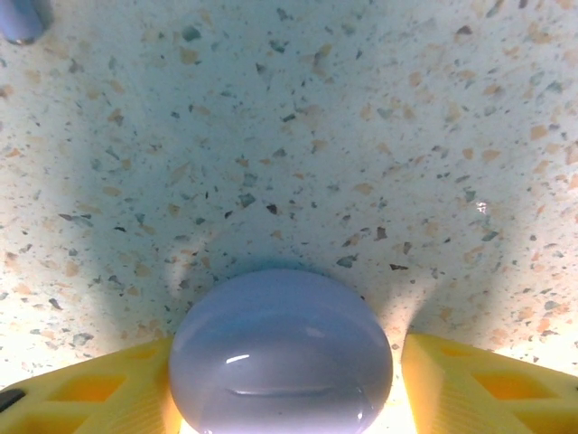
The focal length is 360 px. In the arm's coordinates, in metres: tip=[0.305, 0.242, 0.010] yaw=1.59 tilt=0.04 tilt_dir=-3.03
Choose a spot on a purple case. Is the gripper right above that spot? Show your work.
Purple case: at (281, 353)
Spot straight below the gripper: (295, 352)
Error right in the picture ~ -0.003 m
Error up in the picture ~ 0.019 m
Picture right, in the arm's axes = (cos(yaw), sin(yaw)) = (cos(1.59), sin(1.59)) = (-0.019, 1.000)
Picture up, in the arm's axes = (-sin(yaw), cos(yaw)) = (-1.000, -0.019)
Move = error right * picture right + error up * picture up = -0.003 * (-0.019, 1.000) + 0.019 * (-1.000, -0.019) = (-0.019, -0.003) m
Target = tip + move = (0.305, 0.242) + (-0.019, -0.003) = (0.286, 0.239) m
Distance to move = sqrt((-0.019)**2 + (-0.003)**2) = 0.019 m
Lined up (within 0.02 m)? 0.019 < 0.02, so yes
